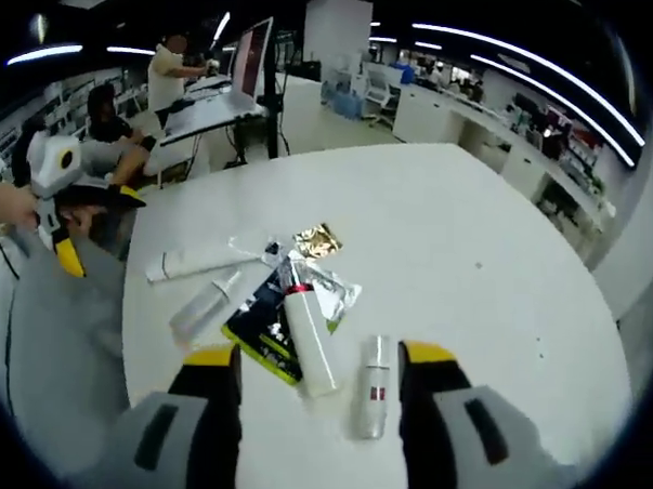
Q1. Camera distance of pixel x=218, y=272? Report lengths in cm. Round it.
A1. Its depth is about 31 centimetres.

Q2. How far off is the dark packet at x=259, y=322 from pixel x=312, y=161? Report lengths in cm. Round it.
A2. roughly 43 centimetres

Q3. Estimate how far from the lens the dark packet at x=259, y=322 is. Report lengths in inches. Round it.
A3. 10 inches, roughly.

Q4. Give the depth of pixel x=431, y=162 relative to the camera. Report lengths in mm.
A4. The depth is 633 millimetres.

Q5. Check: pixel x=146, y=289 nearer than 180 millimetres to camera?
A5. no

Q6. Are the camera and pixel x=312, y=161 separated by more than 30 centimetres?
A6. yes

